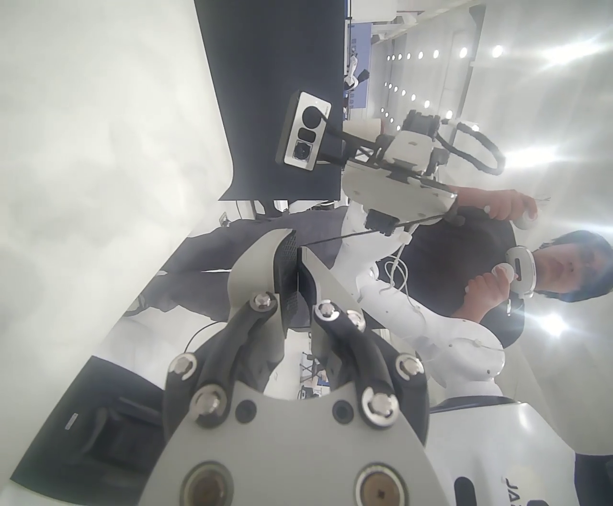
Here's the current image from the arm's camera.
Prompt: Camera distance of the point at x=448, y=72 (meters)? Reply in plain English.
Response: I'd say 4.89 meters.

Prompt: Camera distance of the point at x=431, y=69 (meters)? Reply in plain English.
Response: I'd say 5.30 meters.

Prompt: Camera distance of the point at x=108, y=376 (meters)? Reply in plain English.
Response: I'd say 0.59 meters.

Prompt: Camera distance of the point at x=500, y=458 (meters)? Reply in plain English.
Response: I'd say 0.26 meters.

Prompt: Camera distance of the point at x=461, y=347 (meters)? Reply in plain English.
Response: I'd say 0.41 meters.

Prompt: Camera distance of the point at x=374, y=105 (meters)? Reply in plain English.
Response: I'd say 6.22 meters.

Prompt: How far off is the point at x=500, y=458 from the point at x=451, y=96 (meters)? Reply in plain English.
Response: Around 6.80 meters, point to point.

